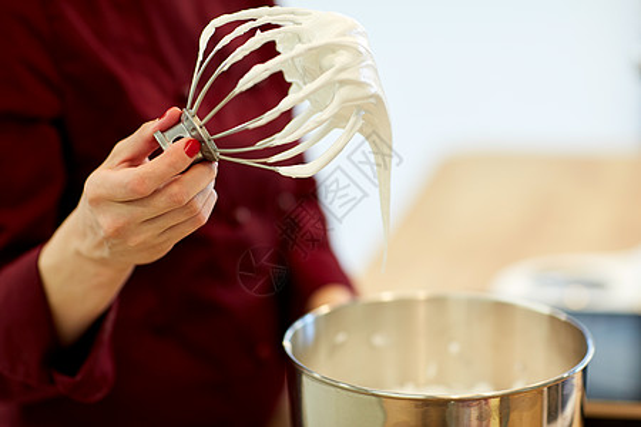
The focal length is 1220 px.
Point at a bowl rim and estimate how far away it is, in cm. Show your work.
Pixel: (439, 296)
Edges: (282, 342), (593, 345)
Size in pixels = sqrt((593 - 282)**2 + (345 - 342)**2) = 311 px
True size ~ 23.1 cm
Depth = focal length * true size / size in pixels = 1220 * 23.1 / 311 = 90.6 cm
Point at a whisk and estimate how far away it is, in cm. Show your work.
Pixel: (312, 90)
Edges: (195, 67), (386, 113)
Size in pixels = sqrt((386 - 195)**2 + (113 - 67)**2) = 196 px
True size ~ 12.4 cm
Depth = focal length * true size / size in pixels = 1220 * 12.4 / 196 = 77.2 cm
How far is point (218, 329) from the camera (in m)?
1.15
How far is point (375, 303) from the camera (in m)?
0.90
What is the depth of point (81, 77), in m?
1.00
